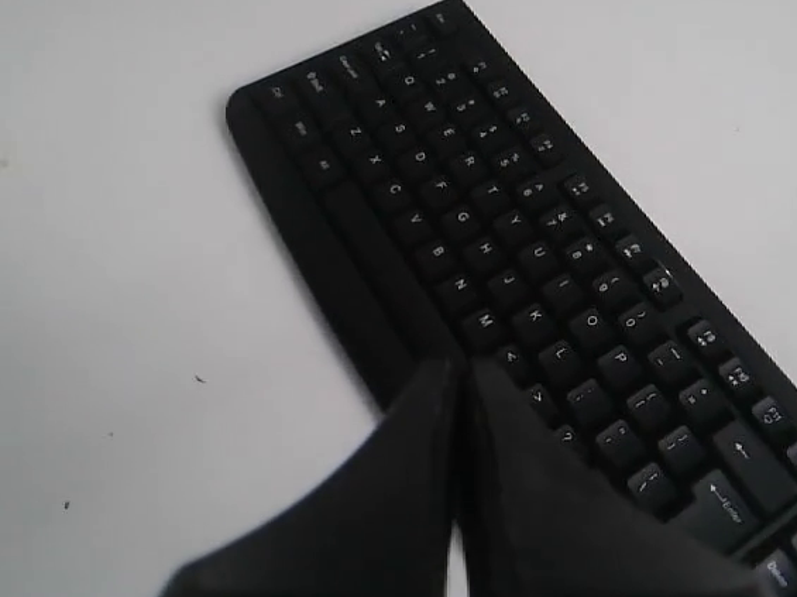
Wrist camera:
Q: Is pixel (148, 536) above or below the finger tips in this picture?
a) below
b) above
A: a) below
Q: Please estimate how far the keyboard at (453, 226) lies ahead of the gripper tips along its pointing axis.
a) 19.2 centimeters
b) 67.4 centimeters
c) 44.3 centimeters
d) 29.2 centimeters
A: a) 19.2 centimeters
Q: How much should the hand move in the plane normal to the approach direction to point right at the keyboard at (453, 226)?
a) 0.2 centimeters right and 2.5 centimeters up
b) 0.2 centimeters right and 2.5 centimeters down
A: b) 0.2 centimeters right and 2.5 centimeters down
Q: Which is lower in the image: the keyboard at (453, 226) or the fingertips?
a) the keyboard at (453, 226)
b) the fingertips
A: b) the fingertips
